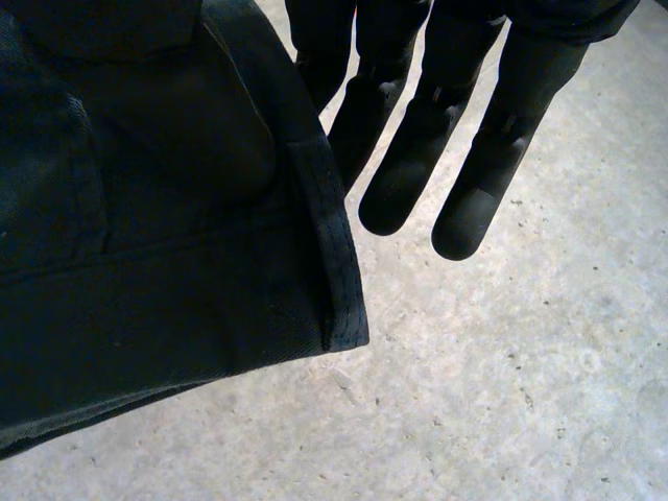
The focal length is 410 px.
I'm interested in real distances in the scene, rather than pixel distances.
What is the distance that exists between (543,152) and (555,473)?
24.68 inches

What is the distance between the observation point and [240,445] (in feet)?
2.281

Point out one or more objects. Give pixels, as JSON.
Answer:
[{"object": "shorts", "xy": [158, 262]}]

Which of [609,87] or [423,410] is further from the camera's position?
[609,87]

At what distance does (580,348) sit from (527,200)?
305 mm

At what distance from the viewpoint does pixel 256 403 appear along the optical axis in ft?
2.350

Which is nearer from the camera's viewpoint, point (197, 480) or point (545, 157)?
point (197, 480)

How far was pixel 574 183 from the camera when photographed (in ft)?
2.849

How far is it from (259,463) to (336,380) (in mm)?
188

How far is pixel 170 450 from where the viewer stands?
2.256 ft

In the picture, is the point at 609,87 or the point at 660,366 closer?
the point at 660,366

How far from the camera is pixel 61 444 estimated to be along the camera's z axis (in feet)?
2.240

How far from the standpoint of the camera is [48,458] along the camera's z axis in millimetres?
676

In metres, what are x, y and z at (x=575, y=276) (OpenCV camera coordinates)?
(0.486, 0.058, 0.809)

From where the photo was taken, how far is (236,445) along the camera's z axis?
2.280 ft

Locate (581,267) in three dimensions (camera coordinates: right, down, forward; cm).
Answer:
(50.2, 4.1, 81.5)

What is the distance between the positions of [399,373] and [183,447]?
1.288ft

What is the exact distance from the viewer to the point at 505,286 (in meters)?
0.797
